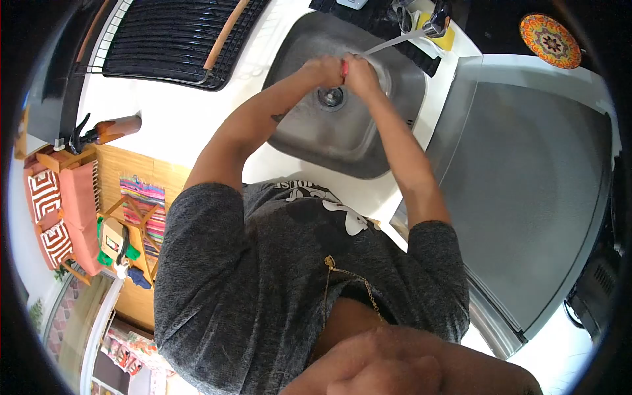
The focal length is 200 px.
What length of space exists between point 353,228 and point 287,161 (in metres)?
0.255

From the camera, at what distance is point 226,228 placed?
17.9 centimetres

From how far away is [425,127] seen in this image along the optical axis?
47.1cm

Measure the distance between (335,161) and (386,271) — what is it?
17.52 inches

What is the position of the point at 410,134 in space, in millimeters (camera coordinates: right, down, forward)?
(174, -127, 337)

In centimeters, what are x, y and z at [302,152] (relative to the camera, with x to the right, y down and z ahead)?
(-4.6, -15.4, 60.4)

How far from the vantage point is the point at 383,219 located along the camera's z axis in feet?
1.829

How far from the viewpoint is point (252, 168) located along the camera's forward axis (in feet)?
1.423

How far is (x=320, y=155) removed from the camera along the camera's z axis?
621mm

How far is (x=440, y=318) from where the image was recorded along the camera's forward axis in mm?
175

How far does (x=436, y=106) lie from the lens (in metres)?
0.448

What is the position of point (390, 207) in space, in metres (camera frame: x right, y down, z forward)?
(0.210, 0.015, 0.558)

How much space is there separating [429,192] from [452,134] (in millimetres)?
332

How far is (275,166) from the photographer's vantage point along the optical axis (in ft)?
1.462

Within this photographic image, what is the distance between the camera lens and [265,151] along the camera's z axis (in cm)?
42.7
